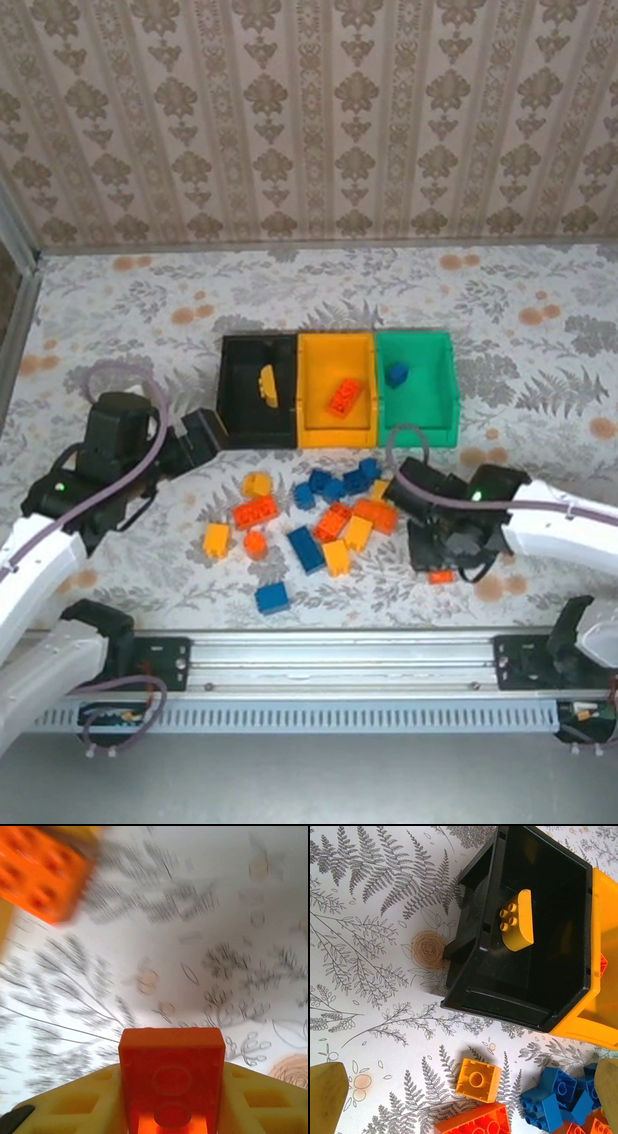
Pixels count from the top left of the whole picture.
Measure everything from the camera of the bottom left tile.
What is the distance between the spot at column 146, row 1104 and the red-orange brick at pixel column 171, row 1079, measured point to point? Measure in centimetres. I get 1.2 centimetres.
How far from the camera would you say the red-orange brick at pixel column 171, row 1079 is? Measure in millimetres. The red-orange brick at pixel column 171, row 1079 sits about 75 millimetres away.
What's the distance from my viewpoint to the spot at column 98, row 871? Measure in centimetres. 12.0 centimetres or so.
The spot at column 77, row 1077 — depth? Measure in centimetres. The spot at column 77, row 1077 sits about 15.5 centimetres away.
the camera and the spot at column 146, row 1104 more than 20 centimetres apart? No
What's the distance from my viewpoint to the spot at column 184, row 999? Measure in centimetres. 13.3 centimetres or so.
